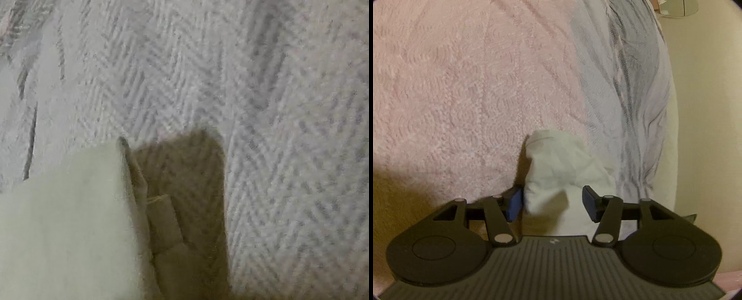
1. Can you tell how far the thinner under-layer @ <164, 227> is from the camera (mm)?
142
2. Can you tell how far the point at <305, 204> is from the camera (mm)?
115
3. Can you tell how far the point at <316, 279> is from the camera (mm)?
110
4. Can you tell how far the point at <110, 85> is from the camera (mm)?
190
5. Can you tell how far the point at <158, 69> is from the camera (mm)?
167
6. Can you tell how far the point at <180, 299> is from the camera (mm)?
132
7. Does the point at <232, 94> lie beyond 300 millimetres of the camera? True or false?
False.
